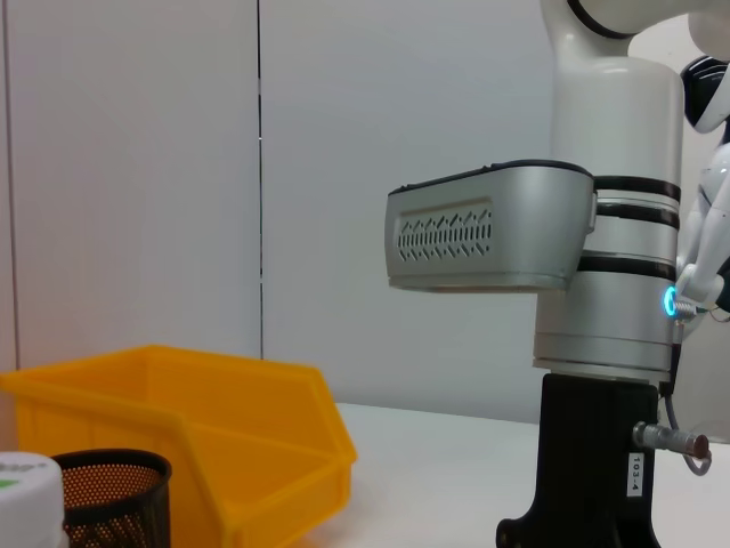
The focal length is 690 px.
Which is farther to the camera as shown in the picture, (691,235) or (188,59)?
(691,235)

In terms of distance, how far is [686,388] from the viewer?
2244 mm

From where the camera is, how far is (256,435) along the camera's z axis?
544 mm

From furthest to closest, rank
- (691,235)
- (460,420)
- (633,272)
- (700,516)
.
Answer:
(691,235)
(460,420)
(700,516)
(633,272)

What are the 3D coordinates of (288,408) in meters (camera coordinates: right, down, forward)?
(-0.052, 0.099, 0.526)

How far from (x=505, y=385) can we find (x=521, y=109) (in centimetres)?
32.6

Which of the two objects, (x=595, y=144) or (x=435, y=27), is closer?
(x=595, y=144)

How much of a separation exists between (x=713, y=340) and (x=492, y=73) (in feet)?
5.755

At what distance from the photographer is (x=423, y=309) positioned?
0.854m

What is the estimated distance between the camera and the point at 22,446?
50.4cm

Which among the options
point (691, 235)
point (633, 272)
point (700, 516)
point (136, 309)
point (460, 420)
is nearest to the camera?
point (633, 272)

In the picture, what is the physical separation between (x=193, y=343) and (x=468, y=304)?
32.5 centimetres

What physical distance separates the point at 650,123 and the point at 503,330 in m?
0.489

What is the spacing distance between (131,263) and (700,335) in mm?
2041

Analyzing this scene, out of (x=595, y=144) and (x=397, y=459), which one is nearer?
(x=595, y=144)

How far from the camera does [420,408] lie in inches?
33.92

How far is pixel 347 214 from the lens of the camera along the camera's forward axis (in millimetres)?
870

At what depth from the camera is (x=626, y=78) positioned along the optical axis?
36.4 cm

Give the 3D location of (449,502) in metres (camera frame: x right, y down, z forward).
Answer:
(0.076, 0.186, 0.576)

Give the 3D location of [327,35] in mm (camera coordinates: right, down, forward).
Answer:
(-36, -296, 858)

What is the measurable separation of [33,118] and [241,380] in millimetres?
260

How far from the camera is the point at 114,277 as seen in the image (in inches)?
25.13

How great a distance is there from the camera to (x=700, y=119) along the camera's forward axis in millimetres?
1954
